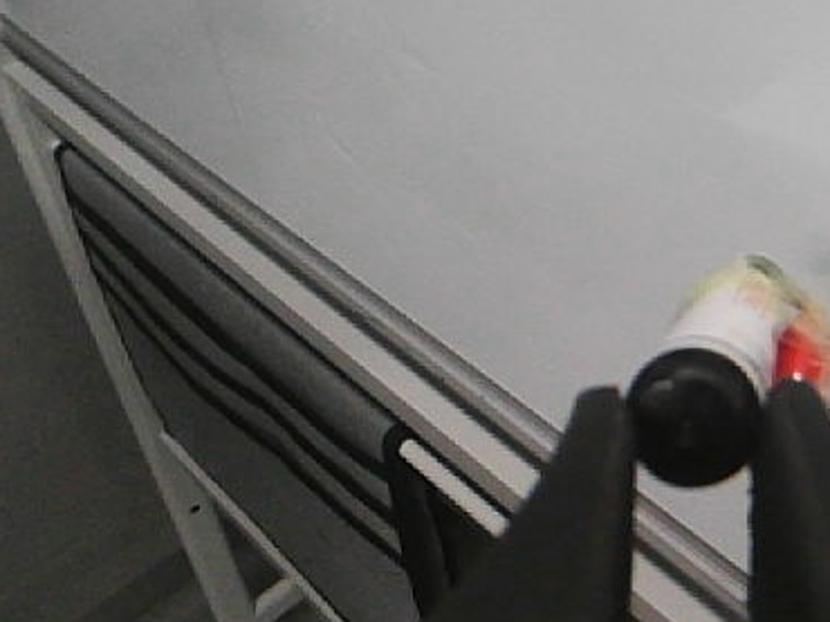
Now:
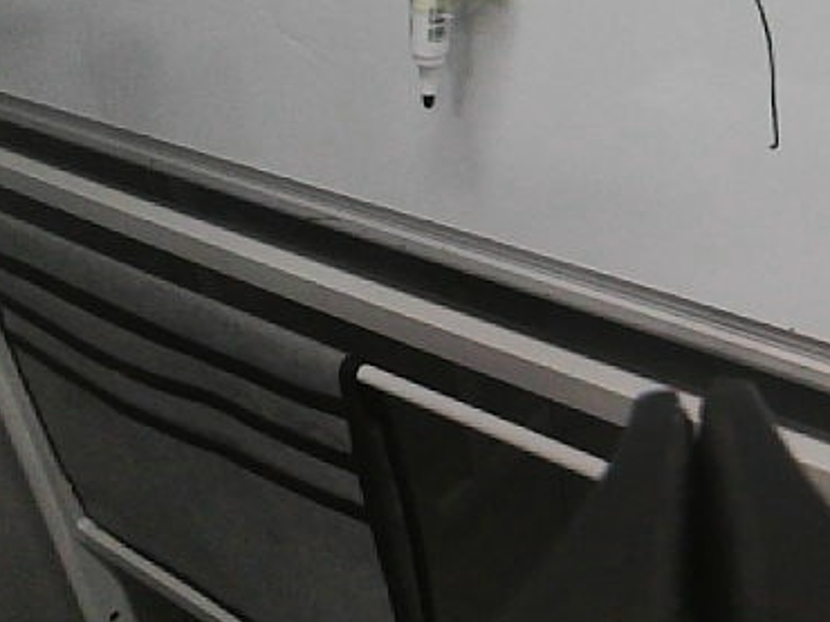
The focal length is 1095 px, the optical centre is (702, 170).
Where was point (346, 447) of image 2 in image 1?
[387, 503]
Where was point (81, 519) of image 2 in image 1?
[162, 432]
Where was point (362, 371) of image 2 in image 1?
[405, 446]
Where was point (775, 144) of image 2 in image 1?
out of view
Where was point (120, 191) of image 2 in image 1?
[185, 198]
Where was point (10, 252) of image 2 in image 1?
[91, 208]
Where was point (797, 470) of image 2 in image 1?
on the gripper
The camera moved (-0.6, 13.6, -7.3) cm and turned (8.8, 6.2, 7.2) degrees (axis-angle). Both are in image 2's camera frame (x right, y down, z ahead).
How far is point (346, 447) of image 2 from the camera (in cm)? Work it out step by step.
Match in image 1: (387, 503)
Lens distortion: small
Corrected for the turn = (387, 503) rotated by (-8.8, -6.2, -7.2) degrees = (289, 764)
Parallax in y = 764 − 447 = 317 px
Pixels from centre = 764 − 170 = 594 px
Depth = (focal length × move down − pixels from centre × move ahead) ÷ parallax = (1095 × 13.6 − 594 × (-7.3)) ÷ 317 = (14892 − (-4336.2)) ÷ 317 = 19228.2 ÷ 317 = 60.7 cm
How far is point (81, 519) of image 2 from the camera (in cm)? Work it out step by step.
Match in image 1: (162, 432)
Lens distortion: small
Corrected for the turn = (162, 432) rotated by (-8.8, -6.2, -7.2) degrees = (22, 725)
Parallax in y = 725 − 519 = 206 px
Pixels from centre = 725 − 170 = 555 px
Depth = (focal length × move down − pixels from centre × move ahead) ÷ parallax = (1095 × 13.6 − 555 × (-7.3)) ÷ 206 = (14892 − (-4051.5)) ÷ 206 = 18943.5 ÷ 206 = 92.0 cm
